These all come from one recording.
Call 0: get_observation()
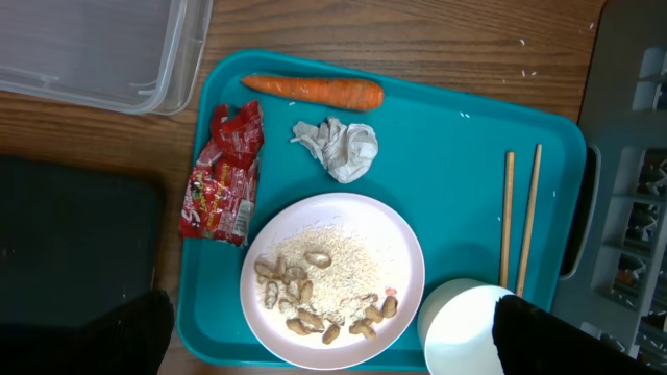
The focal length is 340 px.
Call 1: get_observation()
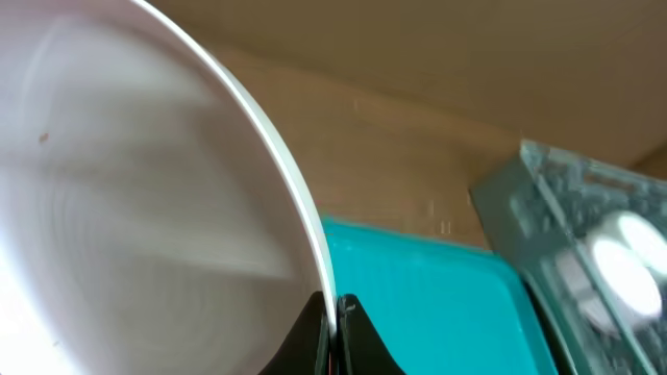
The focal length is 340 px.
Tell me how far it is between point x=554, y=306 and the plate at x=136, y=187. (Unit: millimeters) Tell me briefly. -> Estimated: 459 millimeters.
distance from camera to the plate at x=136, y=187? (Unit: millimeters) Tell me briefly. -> Approximately 115 millimeters.
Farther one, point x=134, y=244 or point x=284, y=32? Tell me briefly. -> point x=284, y=32
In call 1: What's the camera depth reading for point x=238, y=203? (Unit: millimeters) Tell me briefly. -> Maybe 101 millimeters.
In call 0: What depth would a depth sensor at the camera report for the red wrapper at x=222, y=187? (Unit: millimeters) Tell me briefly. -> 301 millimeters or so.
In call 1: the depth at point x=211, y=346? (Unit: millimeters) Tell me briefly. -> Point x=211, y=346 sits about 113 millimeters away.
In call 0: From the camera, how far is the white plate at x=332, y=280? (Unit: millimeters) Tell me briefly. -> Depth: 339 millimeters.
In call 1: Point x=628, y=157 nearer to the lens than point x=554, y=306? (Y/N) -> N.
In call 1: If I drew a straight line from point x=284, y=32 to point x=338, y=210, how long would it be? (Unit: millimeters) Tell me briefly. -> Close to 295 millimeters.
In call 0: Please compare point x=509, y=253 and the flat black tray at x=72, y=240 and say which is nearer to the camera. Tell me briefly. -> the flat black tray at x=72, y=240
